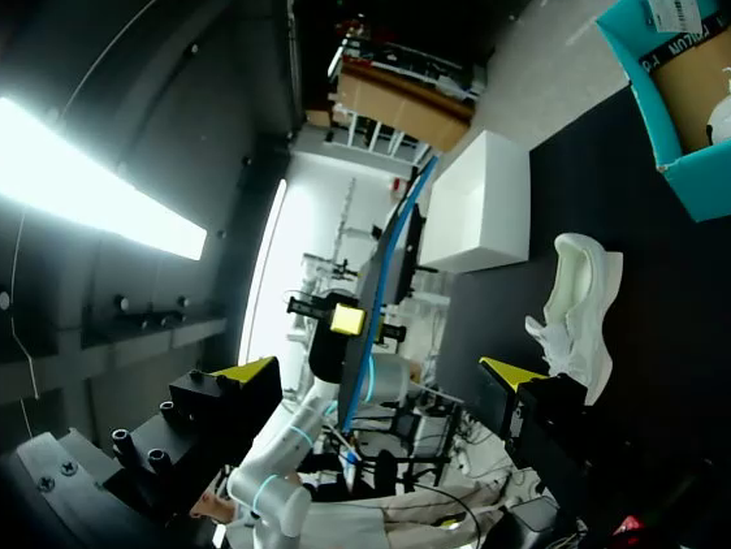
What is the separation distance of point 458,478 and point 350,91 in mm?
4253

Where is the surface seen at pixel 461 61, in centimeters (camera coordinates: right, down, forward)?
(116.9, -266.5, 254.3)

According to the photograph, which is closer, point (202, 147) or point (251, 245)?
point (202, 147)

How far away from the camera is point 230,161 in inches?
159.01

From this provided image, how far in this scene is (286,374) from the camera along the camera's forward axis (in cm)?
479.6

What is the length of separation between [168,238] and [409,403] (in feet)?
8.097

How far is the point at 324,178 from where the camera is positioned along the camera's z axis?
503.5 centimetres

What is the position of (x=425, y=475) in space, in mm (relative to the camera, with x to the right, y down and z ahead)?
(512, 1809, 1948)

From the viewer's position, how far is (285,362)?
4.810 metres

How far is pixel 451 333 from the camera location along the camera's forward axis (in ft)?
2.793

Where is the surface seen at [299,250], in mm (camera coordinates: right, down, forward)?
(-1206, -435, 4944)

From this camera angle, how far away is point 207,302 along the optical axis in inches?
175.51

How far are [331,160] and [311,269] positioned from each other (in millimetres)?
3873

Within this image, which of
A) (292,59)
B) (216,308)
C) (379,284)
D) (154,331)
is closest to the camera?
(379,284)

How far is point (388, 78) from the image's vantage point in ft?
8.940

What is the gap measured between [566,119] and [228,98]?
411.5 cm

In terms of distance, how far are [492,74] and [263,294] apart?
4.988m

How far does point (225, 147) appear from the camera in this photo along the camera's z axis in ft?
12.004

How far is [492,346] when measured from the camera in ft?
2.009

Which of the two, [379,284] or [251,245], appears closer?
[379,284]

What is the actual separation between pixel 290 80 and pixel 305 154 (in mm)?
1600

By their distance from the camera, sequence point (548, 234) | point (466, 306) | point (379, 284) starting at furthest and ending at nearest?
point (466, 306) > point (548, 234) > point (379, 284)

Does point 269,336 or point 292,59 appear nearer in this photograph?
point 292,59
